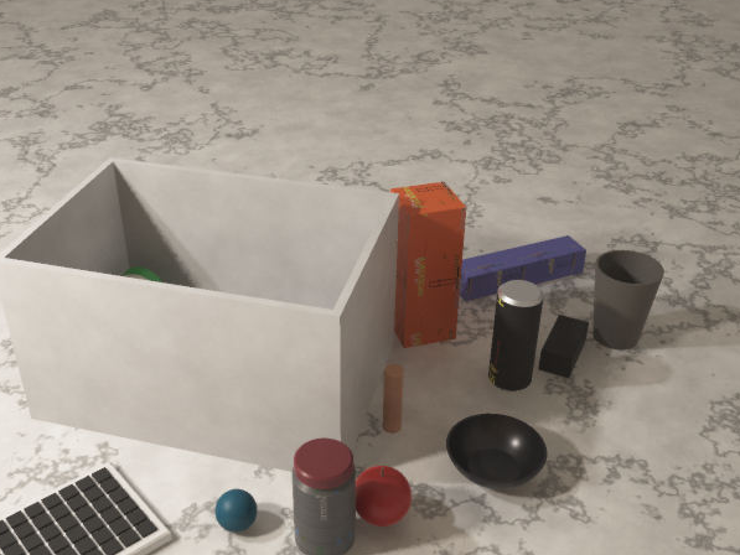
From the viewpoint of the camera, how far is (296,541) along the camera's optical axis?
881 millimetres

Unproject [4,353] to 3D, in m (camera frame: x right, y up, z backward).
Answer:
(-0.475, -0.099, -1.144)

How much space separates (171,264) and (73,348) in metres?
0.255

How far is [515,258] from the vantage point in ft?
4.205

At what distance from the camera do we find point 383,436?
102.7 centimetres

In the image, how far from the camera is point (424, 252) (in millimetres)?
1093

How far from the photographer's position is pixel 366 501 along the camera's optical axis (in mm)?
887

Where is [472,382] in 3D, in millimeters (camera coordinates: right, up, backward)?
(127, -130, -1112)

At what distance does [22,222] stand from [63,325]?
0.560 metres

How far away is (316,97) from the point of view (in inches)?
74.74

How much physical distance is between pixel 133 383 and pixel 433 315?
393 mm

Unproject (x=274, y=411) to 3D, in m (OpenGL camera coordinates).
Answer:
(-0.100, -0.141, -0.935)

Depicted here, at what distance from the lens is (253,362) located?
905 millimetres

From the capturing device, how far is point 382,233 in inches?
39.08

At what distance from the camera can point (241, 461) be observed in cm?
98.9

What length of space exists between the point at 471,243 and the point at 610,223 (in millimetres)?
239
